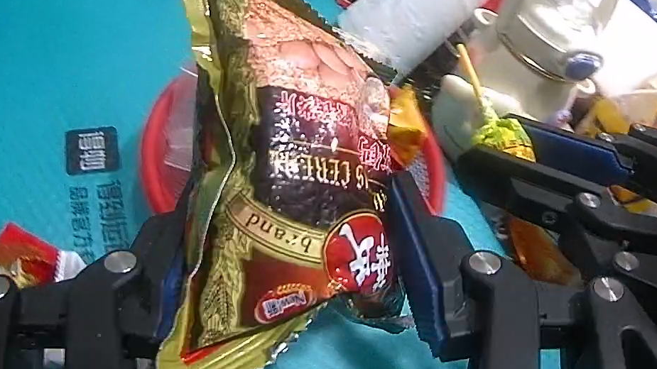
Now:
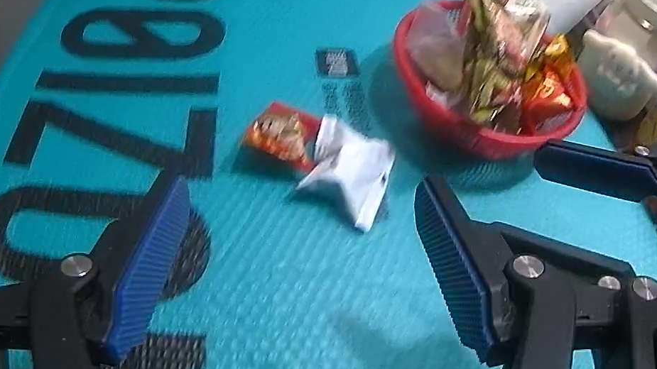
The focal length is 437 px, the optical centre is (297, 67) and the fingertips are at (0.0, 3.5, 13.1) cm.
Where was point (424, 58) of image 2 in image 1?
[181, 157]
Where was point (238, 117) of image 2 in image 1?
out of view
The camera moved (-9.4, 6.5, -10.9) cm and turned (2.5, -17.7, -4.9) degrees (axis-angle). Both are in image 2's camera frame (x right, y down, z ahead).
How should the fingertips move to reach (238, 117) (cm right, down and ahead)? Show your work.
Same point in image 1: out of view, so can't triangulate
Depth by eye ≈ 35.2 cm
Right of the camera = (x − centre x) × depth ÷ focal length = (238 − 297) × 35.2 ÷ 437 = -4.8 cm
Down from the camera = (y − centre y) × depth ÷ focal length = (117 − 67) × 35.2 ÷ 437 = 4.0 cm
Offset = (right, down, depth) − fingertips = (-4.8, 4.0, 35.2) − (0.0, 3.5, 13.1) = (-4.8, 0.5, 22.1) cm
If I closed now, would that point be between the fingertips? no
